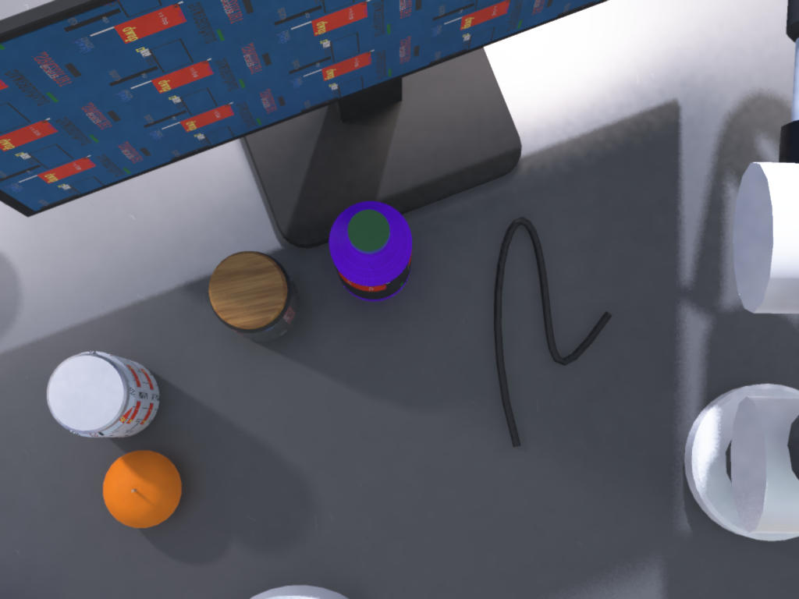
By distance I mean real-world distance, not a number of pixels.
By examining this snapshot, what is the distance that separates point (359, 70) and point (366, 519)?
377mm

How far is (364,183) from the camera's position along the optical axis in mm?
1105

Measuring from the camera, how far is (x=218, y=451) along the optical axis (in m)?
1.091

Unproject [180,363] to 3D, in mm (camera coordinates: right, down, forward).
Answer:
(-184, 54, 1099)

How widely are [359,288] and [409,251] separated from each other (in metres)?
0.064

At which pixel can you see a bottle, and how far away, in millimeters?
(371,250), 924 millimeters

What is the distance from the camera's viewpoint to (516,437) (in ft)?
3.563

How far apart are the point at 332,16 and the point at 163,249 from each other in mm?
367

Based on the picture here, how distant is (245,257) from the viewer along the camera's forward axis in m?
0.997

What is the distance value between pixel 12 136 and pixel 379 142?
380 mm

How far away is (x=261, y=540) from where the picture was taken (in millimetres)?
1083

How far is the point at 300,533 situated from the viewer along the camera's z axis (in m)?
1.084

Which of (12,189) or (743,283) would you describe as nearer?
(743,283)

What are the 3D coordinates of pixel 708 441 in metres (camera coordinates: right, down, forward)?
(0.250, 0.115, 1.057)

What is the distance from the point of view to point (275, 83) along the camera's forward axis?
0.897 metres

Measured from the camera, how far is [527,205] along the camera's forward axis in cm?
111.3

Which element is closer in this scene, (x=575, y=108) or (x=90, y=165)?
(x=90, y=165)

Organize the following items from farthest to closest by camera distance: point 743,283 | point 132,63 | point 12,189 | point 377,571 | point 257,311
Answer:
point 377,571, point 257,311, point 12,189, point 743,283, point 132,63

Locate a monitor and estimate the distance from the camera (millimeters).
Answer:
(254,74), 860 millimeters
